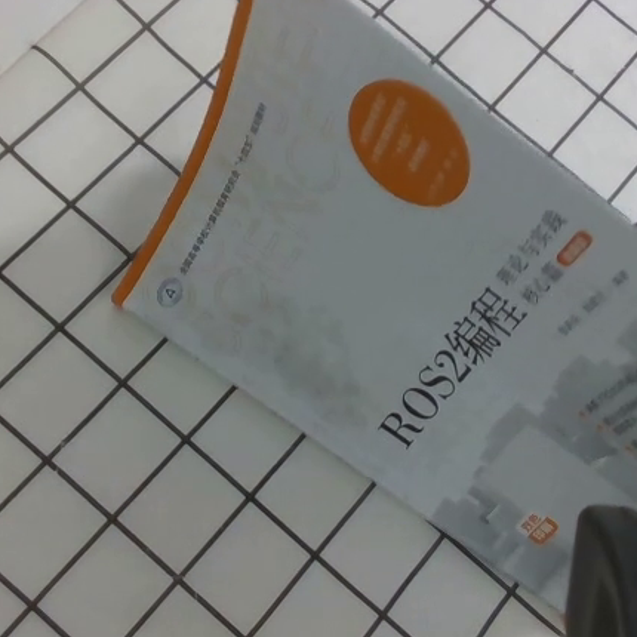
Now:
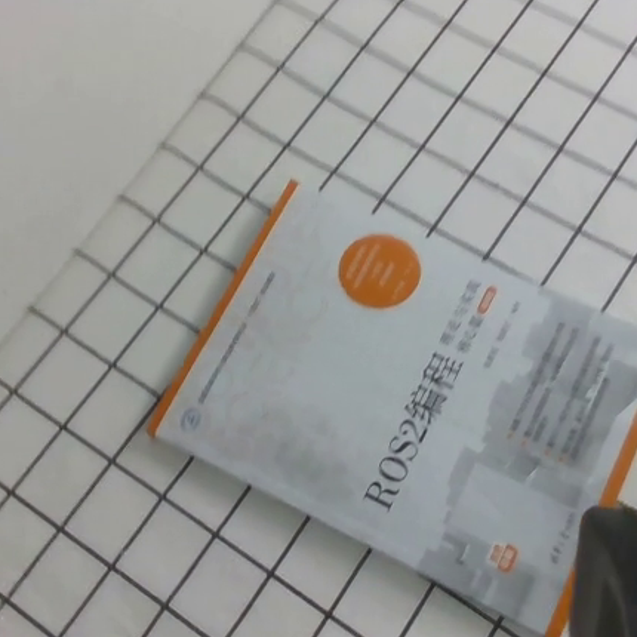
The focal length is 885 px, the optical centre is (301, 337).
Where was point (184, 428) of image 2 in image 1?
[161, 303]
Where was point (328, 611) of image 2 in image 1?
[315, 550]
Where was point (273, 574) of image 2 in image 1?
[252, 497]
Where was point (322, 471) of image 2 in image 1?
[331, 382]
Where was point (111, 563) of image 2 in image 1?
[47, 456]
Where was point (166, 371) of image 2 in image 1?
[142, 226]
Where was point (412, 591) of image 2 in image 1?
[418, 540]
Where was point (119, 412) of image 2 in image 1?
[75, 266]
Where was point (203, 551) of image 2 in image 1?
[168, 458]
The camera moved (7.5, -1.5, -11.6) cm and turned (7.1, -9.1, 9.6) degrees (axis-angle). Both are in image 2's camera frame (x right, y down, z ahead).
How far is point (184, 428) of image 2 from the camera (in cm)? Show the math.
In image 1: (161, 303)
Lens distortion: small
Corrected for the turn = (161, 303) rotated by (-7.1, 9.1, -9.6) degrees = (307, 424)
Parallax in x = 307 - 184 = 123 px
Pixels from centre = 307 - 301 = 6 px
Depth = (focal length · move right - pixels from centre · move ahead) / parallax = (885 · 7.5 - 6 · (-11.6)) / 123 = (6637.5 - (-69.6)) / 123 = 6707.1 / 123 = 54.5 cm
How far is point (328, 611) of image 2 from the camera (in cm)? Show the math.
In image 1: (315, 550)
Lens distortion: small
Corrected for the turn = (315, 550) rotated by (-7.1, 9.1, -9.6) degrees = (507, 657)
Parallax in x = 507 - 328 = 179 px
Pixels from centre = 507 - 301 = 206 px
Depth = (focal length · move right - pixels from centre · move ahead) / parallax = (885 · 7.5 - 206 · (-11.6)) / 179 = (6637.5 - (-2389.6)) / 179 = 9027.1 / 179 = 50.4 cm
